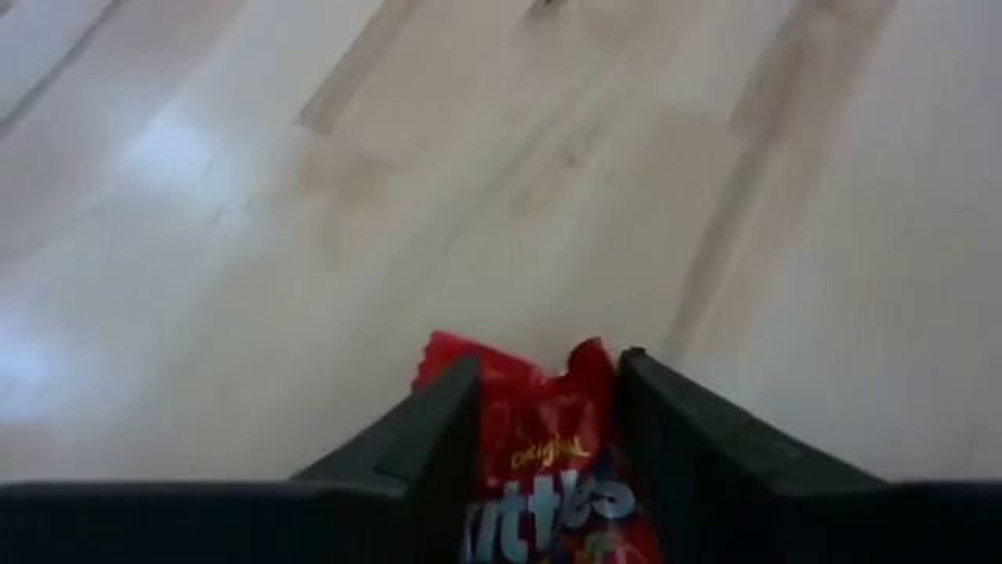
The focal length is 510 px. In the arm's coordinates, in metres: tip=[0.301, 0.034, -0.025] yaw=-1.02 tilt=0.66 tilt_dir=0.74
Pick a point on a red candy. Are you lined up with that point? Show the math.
Red candy: at (540, 456)
Spot straight below the gripper: (552, 375)
Error right in the picture ~ -0.002 m
Error up in the picture ~ -0.016 m
Picture right, in the arm's axes = (cos(yaw), sin(yaw)) = (cos(-1.02), sin(-1.02)) = (0.523, -0.852)
Picture up, in the arm's axes = (-sin(yaw), cos(yaw)) = (0.852, 0.523)
Move = error right * picture right + error up * picture up = -0.002 * (0.523, -0.852) + (-0.016) * (0.852, 0.523) = (-0.015, -0.007) m
Goal = tip + move = (0.301, 0.034) + (-0.015, -0.007) = (0.286, 0.027) m
Length of the move = sqrt((-0.015)**2 + (-0.007)**2) = 0.017 m
Lined up (within 0.02 m)? 0.017 < 0.02, so yes
